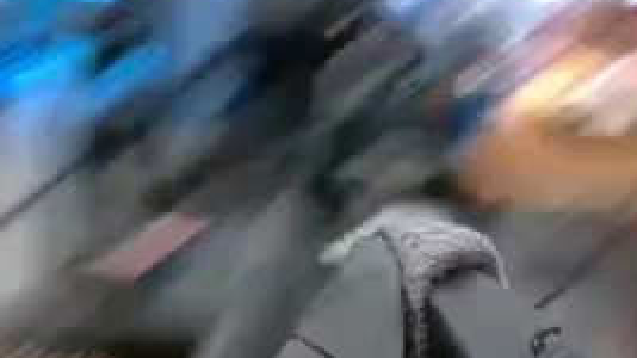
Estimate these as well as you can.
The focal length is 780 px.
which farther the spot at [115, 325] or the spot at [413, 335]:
the spot at [115, 325]
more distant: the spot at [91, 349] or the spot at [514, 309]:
the spot at [91, 349]
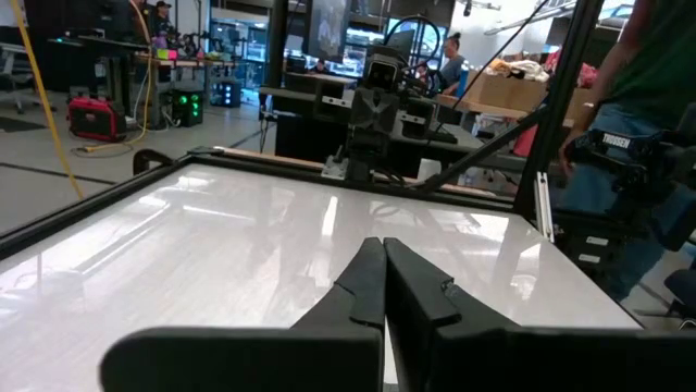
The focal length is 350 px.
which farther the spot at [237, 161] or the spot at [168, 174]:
the spot at [237, 161]
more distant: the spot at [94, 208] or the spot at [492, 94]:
the spot at [492, 94]
